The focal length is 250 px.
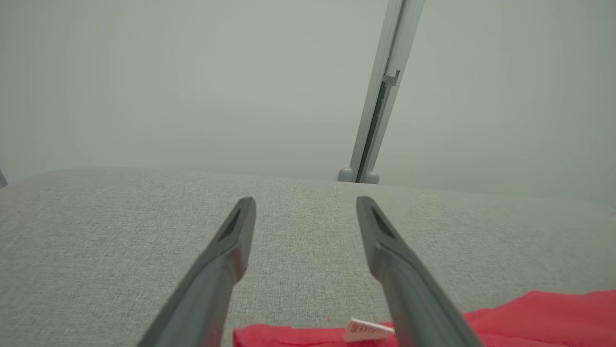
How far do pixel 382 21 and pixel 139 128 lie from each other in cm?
62.8

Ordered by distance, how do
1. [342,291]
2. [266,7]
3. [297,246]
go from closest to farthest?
[342,291]
[297,246]
[266,7]

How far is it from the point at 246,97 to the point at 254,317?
1.774 ft

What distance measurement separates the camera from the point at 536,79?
613 mm

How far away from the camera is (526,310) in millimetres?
191

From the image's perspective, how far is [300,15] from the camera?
54.9cm

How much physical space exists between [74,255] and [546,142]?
1014 millimetres

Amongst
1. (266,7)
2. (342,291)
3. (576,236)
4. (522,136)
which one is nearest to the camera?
(342,291)

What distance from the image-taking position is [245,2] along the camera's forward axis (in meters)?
0.53

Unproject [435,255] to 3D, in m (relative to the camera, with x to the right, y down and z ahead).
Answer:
(0.129, 0.083, 0.250)

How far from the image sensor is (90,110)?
61.2cm

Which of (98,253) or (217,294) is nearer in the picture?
(217,294)

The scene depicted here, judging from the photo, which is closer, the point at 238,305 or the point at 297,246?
the point at 238,305

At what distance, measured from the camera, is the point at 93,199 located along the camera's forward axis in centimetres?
28.1

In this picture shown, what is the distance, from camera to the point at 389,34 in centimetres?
57.4

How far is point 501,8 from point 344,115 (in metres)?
0.41

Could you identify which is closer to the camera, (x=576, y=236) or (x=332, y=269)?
(x=332, y=269)

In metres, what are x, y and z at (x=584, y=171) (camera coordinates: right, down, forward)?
(0.862, -0.008, 0.737)

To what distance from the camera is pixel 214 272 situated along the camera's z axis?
0.07m

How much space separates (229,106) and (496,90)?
2.184 ft

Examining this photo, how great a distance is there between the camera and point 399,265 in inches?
2.79

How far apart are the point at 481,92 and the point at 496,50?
97 millimetres

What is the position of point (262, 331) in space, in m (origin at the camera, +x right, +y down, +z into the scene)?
(-0.030, 0.105, 0.163)
